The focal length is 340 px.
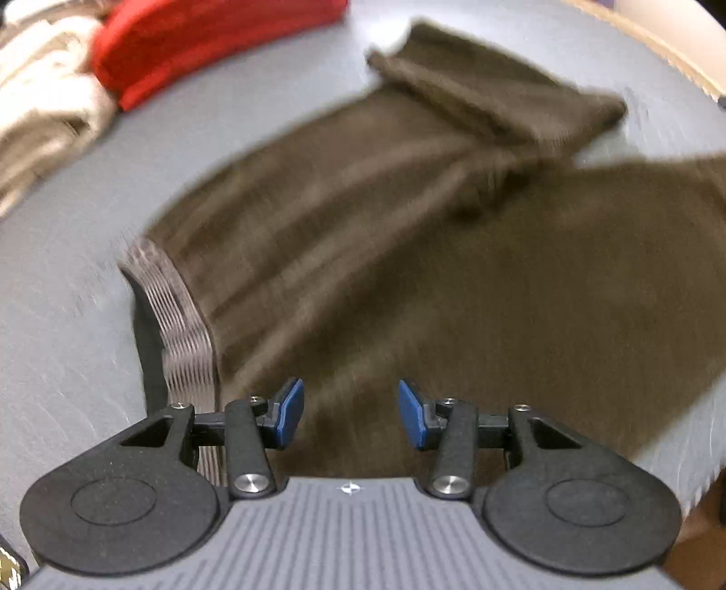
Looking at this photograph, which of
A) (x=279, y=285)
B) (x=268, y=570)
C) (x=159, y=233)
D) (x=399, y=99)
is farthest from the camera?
(x=399, y=99)

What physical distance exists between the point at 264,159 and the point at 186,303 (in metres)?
0.174

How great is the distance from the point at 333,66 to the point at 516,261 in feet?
1.500

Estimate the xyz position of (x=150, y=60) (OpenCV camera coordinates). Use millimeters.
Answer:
(-429, -523, 480)

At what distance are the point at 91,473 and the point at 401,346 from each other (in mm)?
187

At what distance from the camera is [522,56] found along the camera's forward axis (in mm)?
423

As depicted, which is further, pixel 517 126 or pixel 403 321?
pixel 517 126

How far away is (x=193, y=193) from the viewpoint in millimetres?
311

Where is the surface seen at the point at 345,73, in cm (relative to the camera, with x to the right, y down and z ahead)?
(-1.1, -36.3, 44.0)

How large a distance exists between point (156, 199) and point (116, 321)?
0.171 m

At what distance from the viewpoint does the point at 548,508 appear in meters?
0.048

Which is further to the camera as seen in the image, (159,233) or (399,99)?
(399,99)

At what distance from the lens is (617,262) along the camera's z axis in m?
0.223

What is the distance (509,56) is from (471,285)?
0.364m

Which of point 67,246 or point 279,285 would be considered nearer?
point 279,285

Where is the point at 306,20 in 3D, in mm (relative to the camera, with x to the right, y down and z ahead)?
(-100, -625, 540)

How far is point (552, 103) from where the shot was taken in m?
0.288

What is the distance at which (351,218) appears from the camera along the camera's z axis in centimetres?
27.2

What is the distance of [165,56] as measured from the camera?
1.611ft

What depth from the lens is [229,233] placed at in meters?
0.286

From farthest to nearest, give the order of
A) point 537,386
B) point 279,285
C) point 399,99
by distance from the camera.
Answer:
1. point 399,99
2. point 279,285
3. point 537,386

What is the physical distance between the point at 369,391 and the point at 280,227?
155mm

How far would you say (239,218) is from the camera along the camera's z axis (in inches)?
11.46
